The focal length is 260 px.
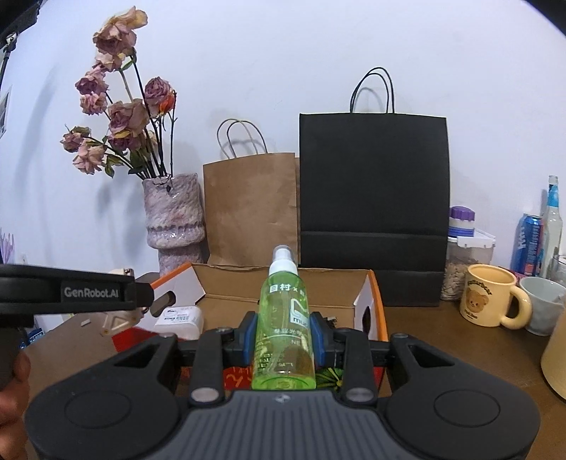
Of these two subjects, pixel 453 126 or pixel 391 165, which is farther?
pixel 453 126

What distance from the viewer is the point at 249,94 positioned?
0.489 meters

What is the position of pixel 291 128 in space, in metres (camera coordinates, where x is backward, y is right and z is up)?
(-0.495, 0.015, 0.259)

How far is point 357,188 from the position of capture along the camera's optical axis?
398 millimetres

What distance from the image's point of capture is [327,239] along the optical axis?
16.92 inches

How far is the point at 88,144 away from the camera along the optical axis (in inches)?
15.12

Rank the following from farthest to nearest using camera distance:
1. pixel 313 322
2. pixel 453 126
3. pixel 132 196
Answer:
1. pixel 132 196
2. pixel 453 126
3. pixel 313 322

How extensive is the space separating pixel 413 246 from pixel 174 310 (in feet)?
1.262

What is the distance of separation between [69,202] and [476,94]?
4.147 ft

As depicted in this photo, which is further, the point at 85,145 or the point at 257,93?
the point at 257,93

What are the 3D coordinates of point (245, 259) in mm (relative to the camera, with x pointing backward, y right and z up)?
(-516, -77, -8)

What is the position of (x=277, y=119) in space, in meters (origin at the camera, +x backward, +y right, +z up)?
(-0.495, -0.013, 0.282)

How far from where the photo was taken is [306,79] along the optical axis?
455mm

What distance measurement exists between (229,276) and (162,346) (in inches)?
15.47

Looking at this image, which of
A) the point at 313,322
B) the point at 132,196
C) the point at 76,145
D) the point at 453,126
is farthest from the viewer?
the point at 132,196

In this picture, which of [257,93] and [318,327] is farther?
[257,93]

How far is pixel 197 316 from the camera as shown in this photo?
34.4 cm

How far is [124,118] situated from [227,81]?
25.8 cm

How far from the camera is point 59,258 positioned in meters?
0.815

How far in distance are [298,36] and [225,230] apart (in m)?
0.460

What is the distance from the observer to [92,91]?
12.56 inches

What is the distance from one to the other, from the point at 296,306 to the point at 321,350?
37 mm

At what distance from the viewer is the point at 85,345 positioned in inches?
12.30
